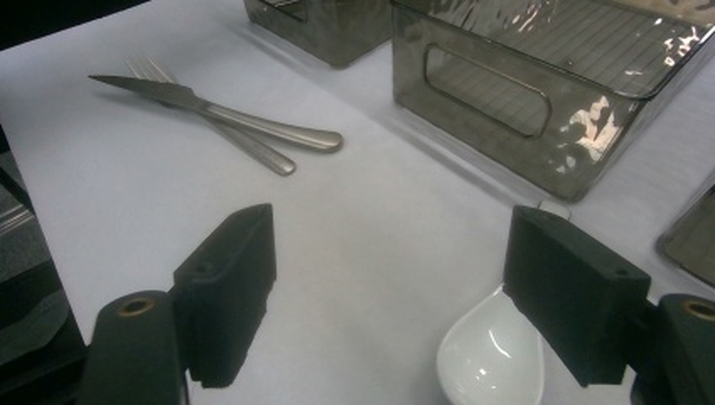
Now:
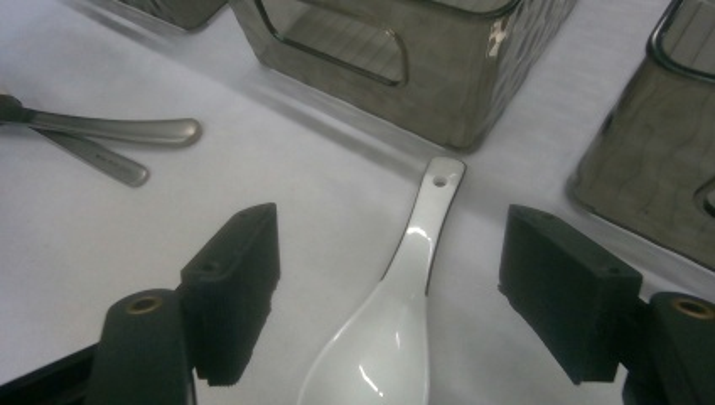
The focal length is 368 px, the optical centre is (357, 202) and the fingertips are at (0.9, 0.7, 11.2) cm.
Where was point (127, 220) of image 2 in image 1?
[275, 200]
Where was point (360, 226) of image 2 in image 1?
[477, 241]
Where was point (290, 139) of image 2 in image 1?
[419, 164]
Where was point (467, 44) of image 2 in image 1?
[604, 118]
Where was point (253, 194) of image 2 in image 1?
[386, 201]
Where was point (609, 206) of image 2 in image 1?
[695, 265]
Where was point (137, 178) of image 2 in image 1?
[286, 169]
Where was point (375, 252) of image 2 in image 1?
[490, 263]
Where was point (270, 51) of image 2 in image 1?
[411, 93]
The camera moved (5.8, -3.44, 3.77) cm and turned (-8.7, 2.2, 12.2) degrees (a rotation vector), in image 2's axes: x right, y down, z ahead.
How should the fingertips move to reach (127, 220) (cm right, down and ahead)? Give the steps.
Match in image 1: (275, 200)
Lens distortion: small
Corrected for the turn = (275, 200) rotated by (8.7, -2.2, -12.2) degrees = (255, 163)
Disparity in x = 255 - 127 = 128 px
Pixels from centre = 255 - 357 = -102 px
Depth = (focal length * move right - pixels from centre * move ahead) / disparity = (368 * 5.8 - (-102) * 3.77) / 128 = (2134.4 - (-384.54)) / 128 = 2518.94 / 128 = 19.7 cm
Right of the camera = (x - centre x) * depth / focal length = (127 - 357) * 19.7 / 368 = -12.3 cm
Down from the camera = (y - centre y) * depth / focal length = (220 - 202) * 19.7 / 368 = 1.0 cm
Offset = (right, down, depth) - fingertips = (-12.3, 1.0, 19.7) - (0.9, 0.7, 11.2) = (-13.2, 0.3, 8.5) cm
Between the fingers? no
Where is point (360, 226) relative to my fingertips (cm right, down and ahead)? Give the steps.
Match in image 1: (477, 241)
Lens distortion: small
Corrected for the turn = (477, 241) rotated by (8.7, -2.2, -12.2) degrees = (461, 161)
Disparity in x = 461 - 360 = 101 px
Pixels from centre = 461 - 357 = 104 px
Depth = (focal length * move right - pixels from centre * move ahead) / disparity = (368 * 5.8 - 104 * 3.77) / 101 = (2134.4 - 392.08) / 101 = 1742.32 / 101 = 17.3 cm
Right of the camera = (x - centre x) * depth / focal length = (360 - 357) * 17.3 / 368 = 0.1 cm
Down from the camera = (y - centre y) * depth / focal length = (226 - 202) * 17.3 / 368 = 1.1 cm
Offset = (right, down, depth) - fingertips = (0.1, 1.1, 17.3) - (0.9, 0.7, 11.2) = (-0.8, 0.4, 6.1) cm
Between the fingers? no
